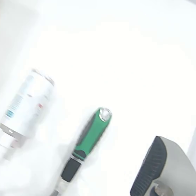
how far away is the spot at pixel (191, 58) from the ratchet at pixel (91, 134)
A) 0.081 m B) 0.048 m C) 0.232 m D) 0.137 m
Answer:
C
How far does the spot at pixel (75, 17) lie from the point of view of this shot?
A) 0.179 m B) 0.306 m
Answer:
B
Tell me how far into the scene the spot at pixel (44, 32) sits, measured from the camera.
A) 0.291 m B) 0.473 m
Answer:
A
